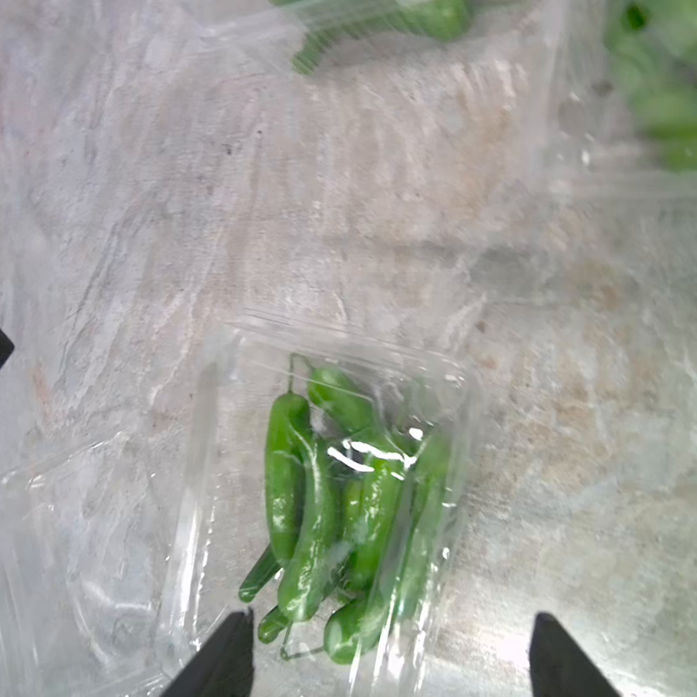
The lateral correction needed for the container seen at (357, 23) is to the left.
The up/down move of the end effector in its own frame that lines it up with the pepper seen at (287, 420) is 2.5cm down.
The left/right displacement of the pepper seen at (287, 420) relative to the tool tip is 5.9cm left.
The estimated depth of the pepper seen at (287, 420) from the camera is 21.9cm.
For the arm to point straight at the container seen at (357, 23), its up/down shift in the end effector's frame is 13.9cm up.
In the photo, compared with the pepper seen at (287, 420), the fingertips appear lower.
